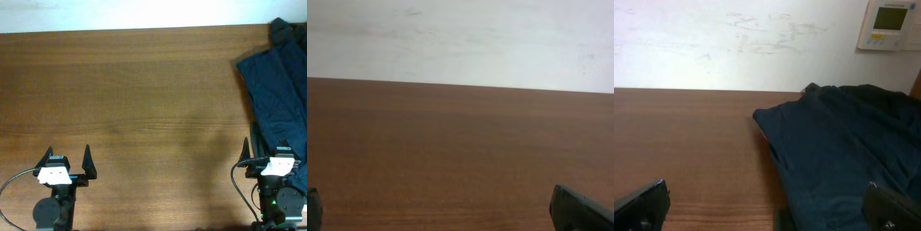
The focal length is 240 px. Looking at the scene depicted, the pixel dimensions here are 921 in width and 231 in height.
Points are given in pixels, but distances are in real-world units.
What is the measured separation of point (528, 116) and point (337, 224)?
41.2 cm

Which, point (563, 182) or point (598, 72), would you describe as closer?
point (563, 182)

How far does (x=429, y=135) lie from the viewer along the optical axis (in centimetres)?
42.2

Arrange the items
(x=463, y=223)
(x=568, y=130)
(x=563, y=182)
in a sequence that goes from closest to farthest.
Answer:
(x=463, y=223) → (x=563, y=182) → (x=568, y=130)

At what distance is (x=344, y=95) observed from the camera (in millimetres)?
509

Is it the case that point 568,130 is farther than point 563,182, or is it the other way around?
point 568,130

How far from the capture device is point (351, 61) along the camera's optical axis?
57.0 cm

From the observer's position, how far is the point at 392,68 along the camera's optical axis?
0.592m

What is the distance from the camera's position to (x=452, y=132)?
0.438 metres

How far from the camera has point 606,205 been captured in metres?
0.335

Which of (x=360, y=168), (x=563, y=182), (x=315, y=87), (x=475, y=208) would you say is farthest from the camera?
(x=315, y=87)

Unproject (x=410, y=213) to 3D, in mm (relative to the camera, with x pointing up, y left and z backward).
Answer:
(-117, 60, -279)

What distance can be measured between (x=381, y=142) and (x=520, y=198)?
0.228 metres

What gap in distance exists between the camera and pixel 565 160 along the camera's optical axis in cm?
41.0

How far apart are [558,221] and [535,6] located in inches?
22.22

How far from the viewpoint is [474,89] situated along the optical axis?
615 mm

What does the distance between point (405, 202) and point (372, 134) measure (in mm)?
157

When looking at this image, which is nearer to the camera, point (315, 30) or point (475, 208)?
point (475, 208)

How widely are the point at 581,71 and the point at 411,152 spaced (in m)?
0.513

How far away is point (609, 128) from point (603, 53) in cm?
22.0

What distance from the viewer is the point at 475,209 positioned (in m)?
0.298

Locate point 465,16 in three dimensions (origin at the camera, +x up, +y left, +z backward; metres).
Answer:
(0.228, -0.010, -0.551)

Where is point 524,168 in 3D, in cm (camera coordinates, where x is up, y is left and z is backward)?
(-8.2, -9.8, -37.9)
